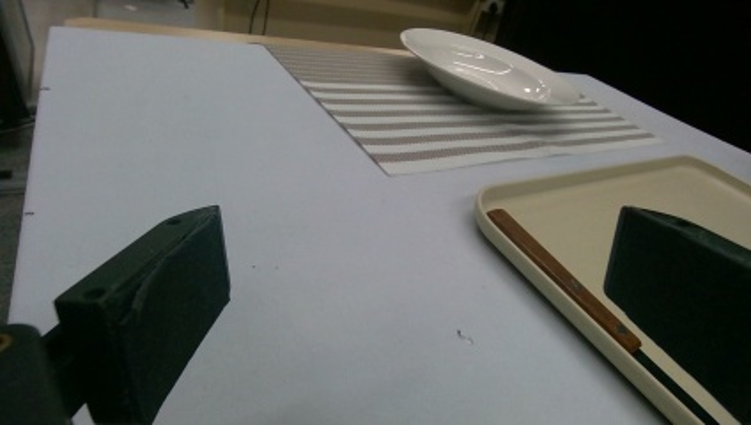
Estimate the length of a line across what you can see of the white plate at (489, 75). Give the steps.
Physical size ≈ 18.1 cm
Edges: (400, 40), (560, 104)
Size in the image = √((560 - 400)² + (104 - 40)²) = 172 px
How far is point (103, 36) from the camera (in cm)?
32.0
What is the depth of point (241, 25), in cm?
145.3
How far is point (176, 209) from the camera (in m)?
0.19
